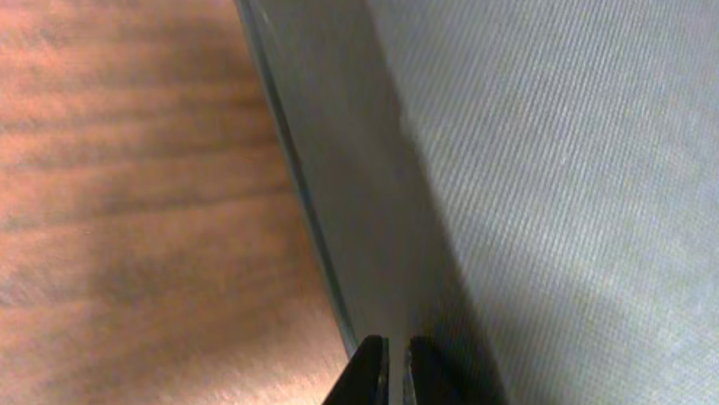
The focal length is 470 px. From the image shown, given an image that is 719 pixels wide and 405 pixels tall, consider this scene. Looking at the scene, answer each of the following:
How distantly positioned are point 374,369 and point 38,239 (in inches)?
3.70

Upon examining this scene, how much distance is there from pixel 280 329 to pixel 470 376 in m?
0.07

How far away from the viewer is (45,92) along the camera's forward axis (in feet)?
0.42

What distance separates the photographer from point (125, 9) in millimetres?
136

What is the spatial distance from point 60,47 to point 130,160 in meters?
0.04

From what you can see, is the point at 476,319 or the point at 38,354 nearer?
the point at 476,319

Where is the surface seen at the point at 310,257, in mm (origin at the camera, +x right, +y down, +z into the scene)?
(-14, 16, 140)

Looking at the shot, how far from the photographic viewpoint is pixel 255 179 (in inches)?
5.48

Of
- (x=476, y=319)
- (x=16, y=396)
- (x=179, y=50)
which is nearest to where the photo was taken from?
(x=476, y=319)

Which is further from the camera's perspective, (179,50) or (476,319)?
(179,50)

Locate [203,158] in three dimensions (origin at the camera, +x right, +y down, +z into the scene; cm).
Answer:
(-4.4, -1.2, 13.6)

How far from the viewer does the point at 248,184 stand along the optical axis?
13.8 centimetres

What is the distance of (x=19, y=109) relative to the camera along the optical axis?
0.408 feet

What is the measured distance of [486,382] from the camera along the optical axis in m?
0.07

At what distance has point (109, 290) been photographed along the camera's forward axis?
124mm

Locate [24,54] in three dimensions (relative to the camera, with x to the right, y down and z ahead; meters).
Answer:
(-0.086, -0.038, 0.127)

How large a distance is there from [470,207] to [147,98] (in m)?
0.10

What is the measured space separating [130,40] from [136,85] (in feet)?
0.04

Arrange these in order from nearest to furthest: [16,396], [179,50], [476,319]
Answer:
1. [476,319]
2. [16,396]
3. [179,50]

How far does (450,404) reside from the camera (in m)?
0.07

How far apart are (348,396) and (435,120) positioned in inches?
1.68

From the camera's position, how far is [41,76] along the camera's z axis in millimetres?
127

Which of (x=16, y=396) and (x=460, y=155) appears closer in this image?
(x=460, y=155)
